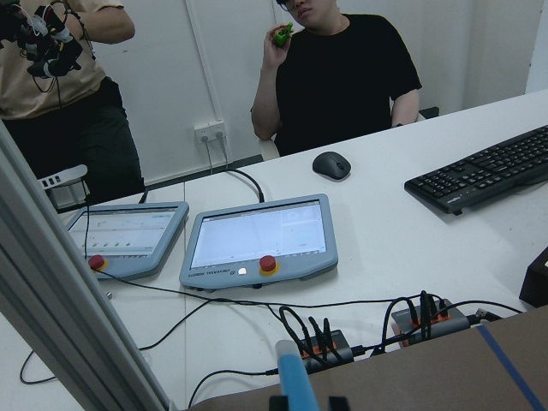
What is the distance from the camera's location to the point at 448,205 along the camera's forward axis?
2.557ft

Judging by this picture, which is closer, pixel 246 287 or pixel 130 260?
pixel 246 287

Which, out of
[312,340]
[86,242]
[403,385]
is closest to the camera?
[403,385]

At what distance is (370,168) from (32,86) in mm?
1016

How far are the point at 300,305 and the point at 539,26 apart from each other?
174.6cm

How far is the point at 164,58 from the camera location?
2.061 meters

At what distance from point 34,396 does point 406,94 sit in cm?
134.9

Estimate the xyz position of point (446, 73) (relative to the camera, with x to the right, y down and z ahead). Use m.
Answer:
(0.960, -0.729, 2.198)

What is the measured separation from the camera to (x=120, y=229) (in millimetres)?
903

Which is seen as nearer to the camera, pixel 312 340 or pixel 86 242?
pixel 312 340

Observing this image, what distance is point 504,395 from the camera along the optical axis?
1.348ft

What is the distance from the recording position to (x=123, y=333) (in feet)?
1.170

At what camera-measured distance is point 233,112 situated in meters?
2.307

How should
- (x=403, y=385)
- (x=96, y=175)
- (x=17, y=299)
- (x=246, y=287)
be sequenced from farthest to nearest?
(x=96, y=175) → (x=246, y=287) → (x=403, y=385) → (x=17, y=299)

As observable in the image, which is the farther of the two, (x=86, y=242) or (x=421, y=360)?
(x=86, y=242)

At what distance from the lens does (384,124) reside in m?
1.445

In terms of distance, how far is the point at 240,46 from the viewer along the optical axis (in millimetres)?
2109

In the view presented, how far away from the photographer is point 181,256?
0.837 m

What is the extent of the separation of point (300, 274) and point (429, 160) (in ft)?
1.592

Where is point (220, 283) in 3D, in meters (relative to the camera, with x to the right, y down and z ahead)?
(-0.097, 0.144, 0.711)

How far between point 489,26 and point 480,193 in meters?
1.520

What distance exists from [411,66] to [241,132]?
46.79 inches

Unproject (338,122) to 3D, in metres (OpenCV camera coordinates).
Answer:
(0.230, -0.289, 1.408)
